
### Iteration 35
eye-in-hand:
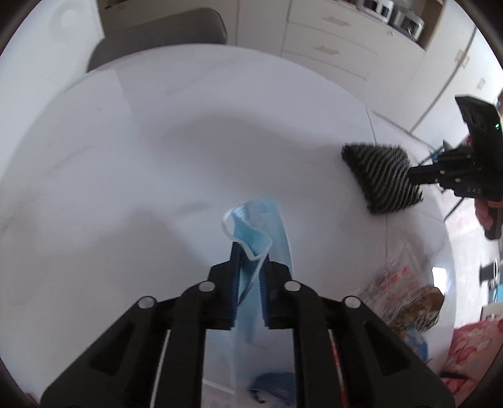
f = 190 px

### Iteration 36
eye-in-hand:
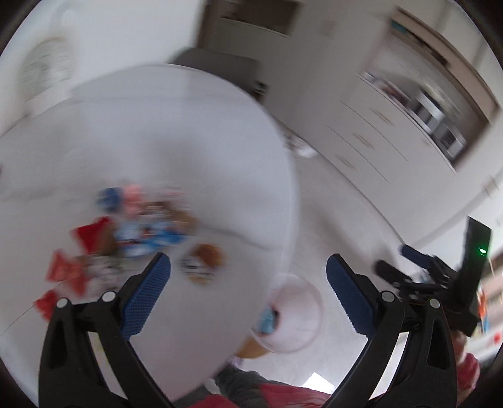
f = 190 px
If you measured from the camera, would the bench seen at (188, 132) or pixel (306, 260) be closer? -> bench seen at (188, 132)
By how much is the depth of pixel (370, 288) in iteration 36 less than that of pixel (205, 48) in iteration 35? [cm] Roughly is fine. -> 29
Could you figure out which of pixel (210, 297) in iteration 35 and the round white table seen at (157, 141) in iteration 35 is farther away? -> round white table seen at (157, 141) in iteration 35
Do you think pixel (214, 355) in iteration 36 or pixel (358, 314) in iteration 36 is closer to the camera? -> pixel (358, 314) in iteration 36
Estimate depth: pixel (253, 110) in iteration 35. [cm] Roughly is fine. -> 26
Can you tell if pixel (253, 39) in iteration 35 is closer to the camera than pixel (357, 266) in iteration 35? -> nope
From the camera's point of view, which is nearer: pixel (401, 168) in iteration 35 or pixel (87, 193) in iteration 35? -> pixel (87, 193) in iteration 35
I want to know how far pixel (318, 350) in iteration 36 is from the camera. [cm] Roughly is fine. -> 86
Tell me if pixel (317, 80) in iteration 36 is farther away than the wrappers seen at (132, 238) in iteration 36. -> yep
